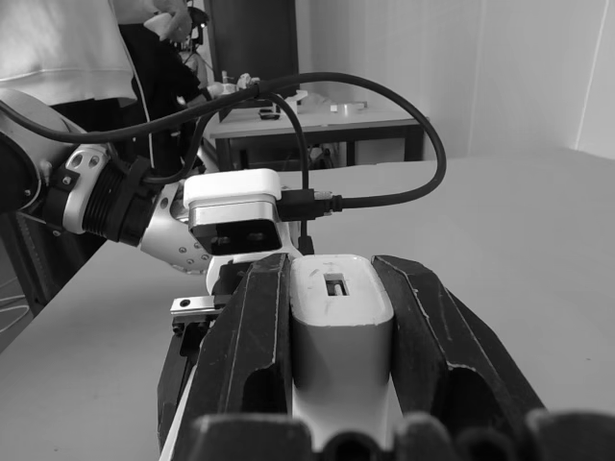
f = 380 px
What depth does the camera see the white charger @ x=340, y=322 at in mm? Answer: 75
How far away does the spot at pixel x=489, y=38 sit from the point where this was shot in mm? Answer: 959
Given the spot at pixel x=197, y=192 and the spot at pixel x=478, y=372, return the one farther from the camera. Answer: spot at pixel x=197, y=192
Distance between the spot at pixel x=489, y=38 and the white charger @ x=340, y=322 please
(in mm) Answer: 1123
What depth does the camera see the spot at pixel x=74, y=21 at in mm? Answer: 851
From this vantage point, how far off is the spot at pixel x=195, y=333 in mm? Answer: 203
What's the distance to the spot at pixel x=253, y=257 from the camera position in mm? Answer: 214
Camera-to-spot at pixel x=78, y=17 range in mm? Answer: 859
